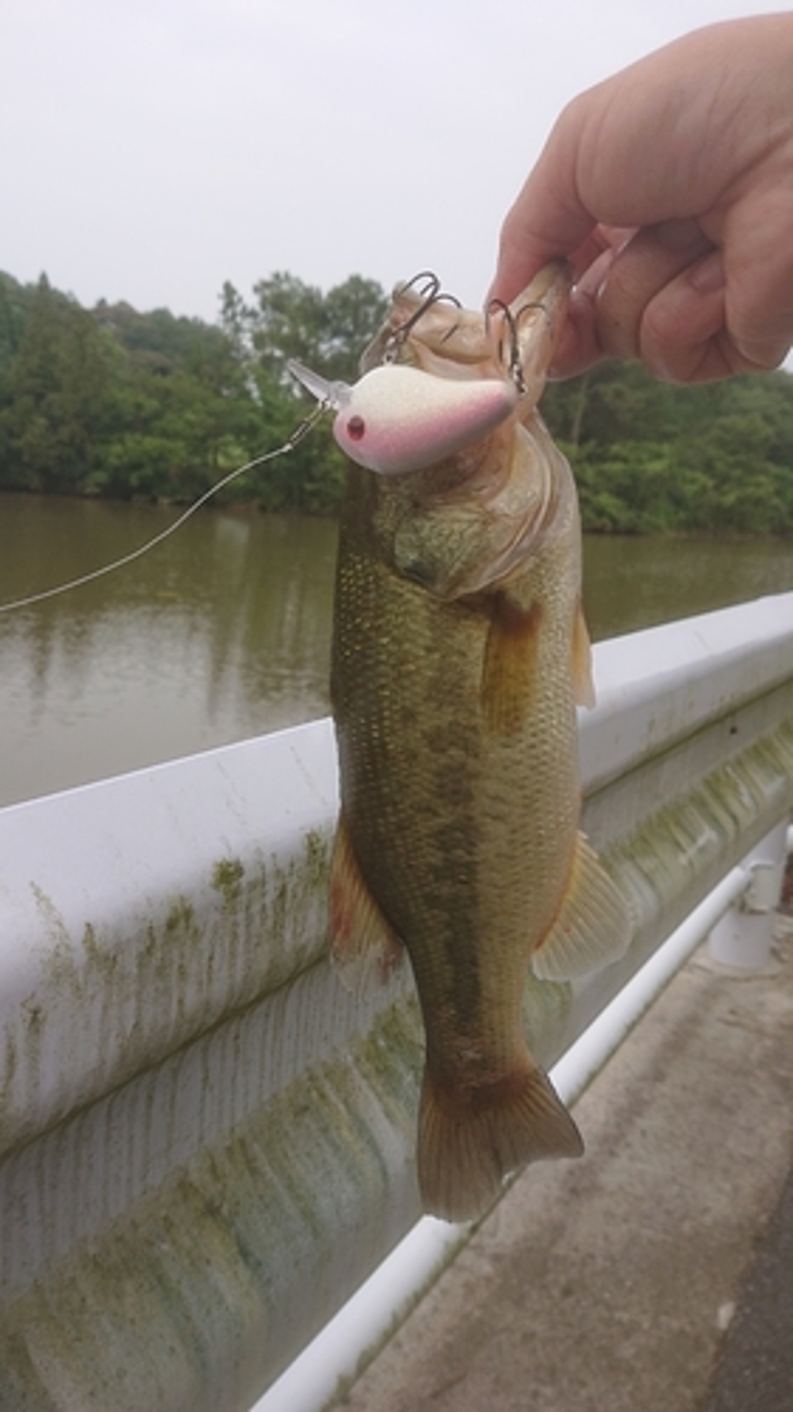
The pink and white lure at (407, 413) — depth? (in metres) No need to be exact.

About 0.51 m.

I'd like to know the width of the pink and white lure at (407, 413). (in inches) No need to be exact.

Somewhere near 1 in.

